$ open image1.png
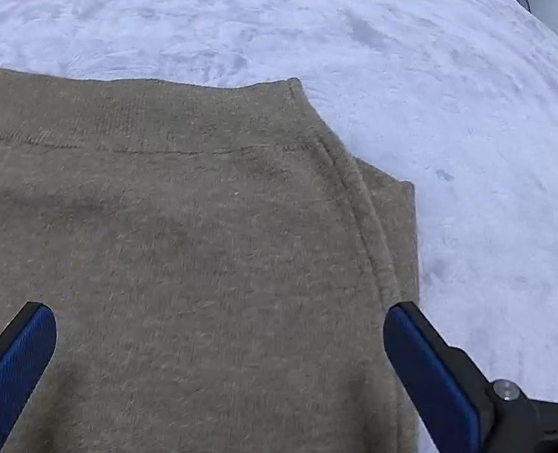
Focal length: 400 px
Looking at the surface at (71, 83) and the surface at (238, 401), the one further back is the surface at (71, 83).
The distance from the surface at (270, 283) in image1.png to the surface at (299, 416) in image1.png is 6 cm.
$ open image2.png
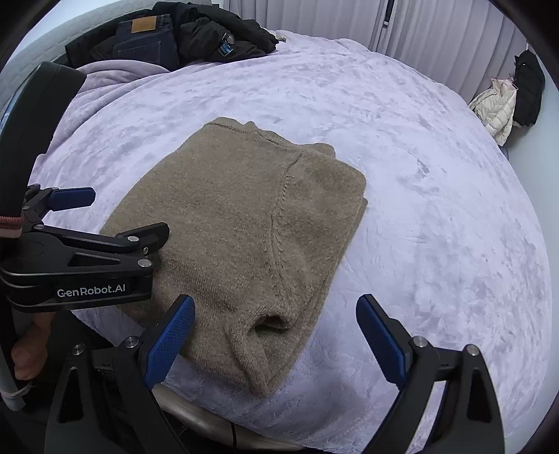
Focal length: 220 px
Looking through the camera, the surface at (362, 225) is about 21 cm away.
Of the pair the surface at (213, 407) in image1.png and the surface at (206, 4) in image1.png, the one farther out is the surface at (206, 4) in image1.png.
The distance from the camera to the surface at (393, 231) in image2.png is 21 cm.
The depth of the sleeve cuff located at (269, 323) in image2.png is 13 cm.
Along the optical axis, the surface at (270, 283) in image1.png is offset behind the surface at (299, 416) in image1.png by 4 cm.
